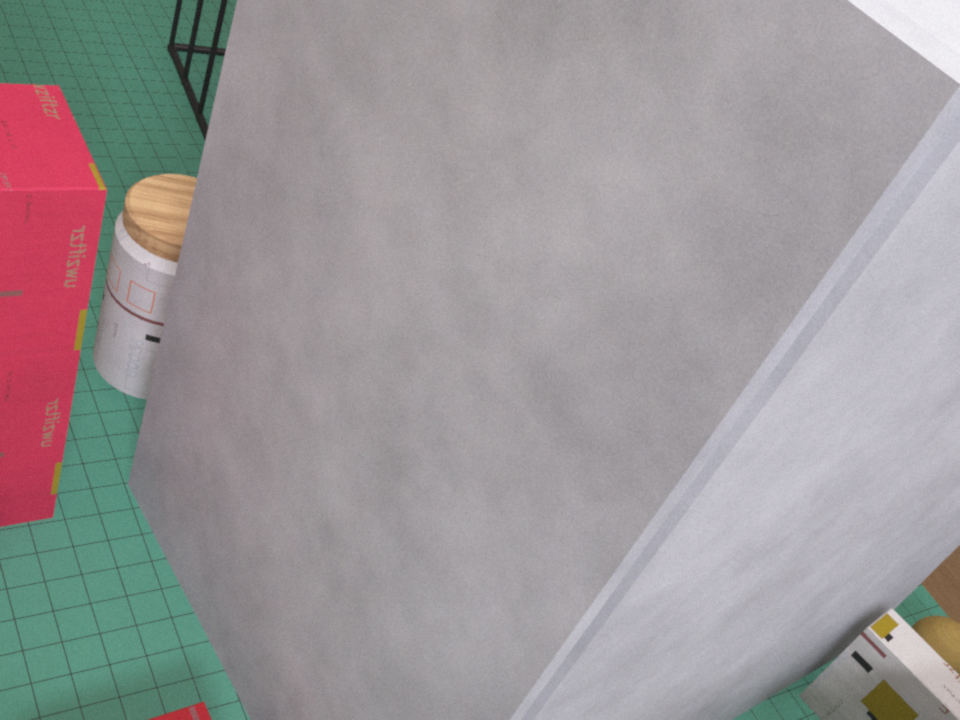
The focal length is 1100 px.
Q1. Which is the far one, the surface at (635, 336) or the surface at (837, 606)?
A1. surface at (837, 606)

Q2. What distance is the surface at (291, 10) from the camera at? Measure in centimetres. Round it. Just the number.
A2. 39

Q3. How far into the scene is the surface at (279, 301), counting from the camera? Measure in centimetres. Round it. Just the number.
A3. 43

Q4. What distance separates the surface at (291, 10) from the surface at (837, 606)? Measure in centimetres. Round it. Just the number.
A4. 38

